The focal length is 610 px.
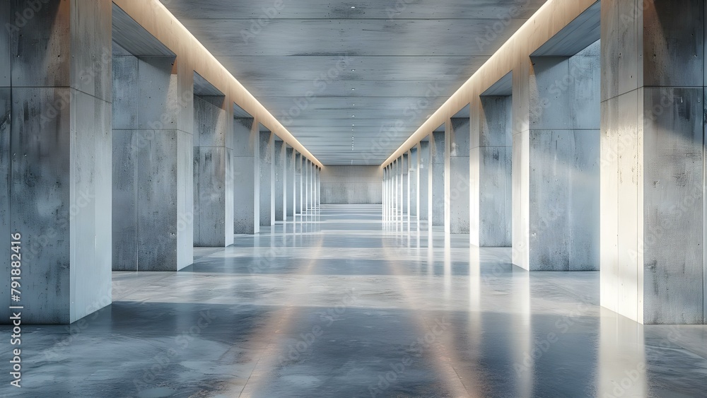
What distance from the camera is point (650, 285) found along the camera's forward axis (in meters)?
8.54

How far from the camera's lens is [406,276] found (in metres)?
13.1

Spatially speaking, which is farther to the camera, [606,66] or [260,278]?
[260,278]

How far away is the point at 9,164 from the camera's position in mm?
8500

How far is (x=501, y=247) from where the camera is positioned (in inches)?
795

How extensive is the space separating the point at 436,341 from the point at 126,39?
9478 mm

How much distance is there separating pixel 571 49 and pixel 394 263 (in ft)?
21.7

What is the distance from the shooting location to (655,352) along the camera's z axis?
270 inches

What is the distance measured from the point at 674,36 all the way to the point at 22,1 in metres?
9.22

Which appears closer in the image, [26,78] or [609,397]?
[609,397]

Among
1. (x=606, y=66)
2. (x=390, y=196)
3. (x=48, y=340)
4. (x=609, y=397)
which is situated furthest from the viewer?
(x=390, y=196)

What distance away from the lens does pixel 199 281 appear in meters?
12.3

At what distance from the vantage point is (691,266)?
853 centimetres

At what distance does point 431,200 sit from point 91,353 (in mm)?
26415

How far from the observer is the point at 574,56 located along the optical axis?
1455cm

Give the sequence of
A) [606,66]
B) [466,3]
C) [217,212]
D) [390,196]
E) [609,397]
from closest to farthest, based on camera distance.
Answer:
[609,397] < [606,66] < [466,3] < [217,212] < [390,196]

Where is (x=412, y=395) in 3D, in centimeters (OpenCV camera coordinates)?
(52, 173, 531)

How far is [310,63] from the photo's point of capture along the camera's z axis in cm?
1797

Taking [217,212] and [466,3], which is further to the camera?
[217,212]

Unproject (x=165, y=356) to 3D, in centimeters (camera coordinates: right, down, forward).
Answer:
(-205, 172, 660)

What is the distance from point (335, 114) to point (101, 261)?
2021 centimetres

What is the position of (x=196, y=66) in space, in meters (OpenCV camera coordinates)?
(-4.16, -3.50, 16.02)

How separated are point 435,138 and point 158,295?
22504 mm
